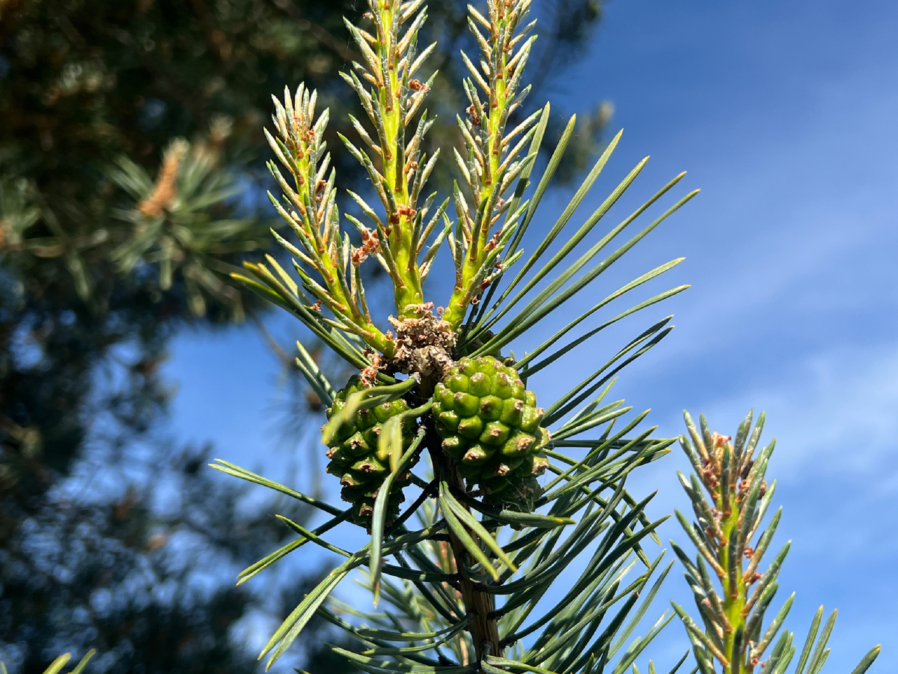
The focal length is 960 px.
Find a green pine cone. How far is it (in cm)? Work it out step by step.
Pixel: (492, 430)
Opposite edges: (462, 359), (528, 511)
Size in the image = sqrt((528 - 462)^2 + (511 - 359)^2) = 166 px
Physical size: about 3.5 cm
Depth = focal length * physical size / size in the image = 960 * 3.5 / 166 = 20.2 cm
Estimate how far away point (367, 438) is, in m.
0.21
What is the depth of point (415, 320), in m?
0.22
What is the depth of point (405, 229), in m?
0.22
